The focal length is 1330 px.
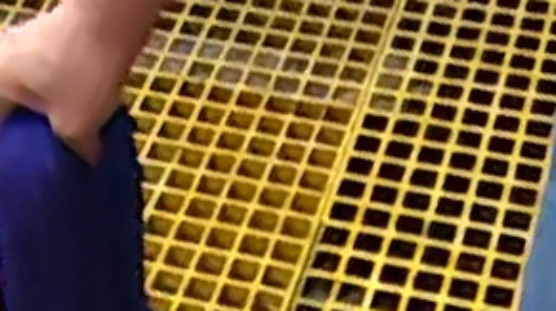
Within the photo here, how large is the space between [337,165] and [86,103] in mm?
1022

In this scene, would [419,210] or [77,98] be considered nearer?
[77,98]

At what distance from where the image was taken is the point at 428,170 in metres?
1.65

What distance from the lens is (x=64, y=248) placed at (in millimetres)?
718

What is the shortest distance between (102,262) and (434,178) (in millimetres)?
918

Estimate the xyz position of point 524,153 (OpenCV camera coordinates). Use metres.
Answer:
(0.300, -0.002, 1.644)

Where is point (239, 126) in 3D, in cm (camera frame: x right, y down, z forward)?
(-4.9, -3.7, 171.4)

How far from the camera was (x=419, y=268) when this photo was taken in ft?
5.04

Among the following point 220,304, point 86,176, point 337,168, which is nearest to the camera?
point 86,176

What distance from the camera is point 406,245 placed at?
156.5 centimetres

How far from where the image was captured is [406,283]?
152.8cm

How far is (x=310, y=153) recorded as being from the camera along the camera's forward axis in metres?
1.68

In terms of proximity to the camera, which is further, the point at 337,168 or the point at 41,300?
the point at 337,168

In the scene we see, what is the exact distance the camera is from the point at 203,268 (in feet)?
5.05

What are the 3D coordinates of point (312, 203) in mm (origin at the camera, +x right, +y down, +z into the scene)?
(41, 58, 1619)

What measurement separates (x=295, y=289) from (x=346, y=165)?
21.3 cm

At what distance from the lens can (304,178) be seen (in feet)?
5.39

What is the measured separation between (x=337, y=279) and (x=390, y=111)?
0.28m

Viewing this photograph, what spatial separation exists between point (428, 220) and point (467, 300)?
12.6cm

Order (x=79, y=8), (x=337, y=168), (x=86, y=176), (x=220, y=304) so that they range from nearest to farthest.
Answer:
(x=79, y=8)
(x=86, y=176)
(x=220, y=304)
(x=337, y=168)

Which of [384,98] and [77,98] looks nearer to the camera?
[77,98]

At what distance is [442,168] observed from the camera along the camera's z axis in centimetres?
165.5
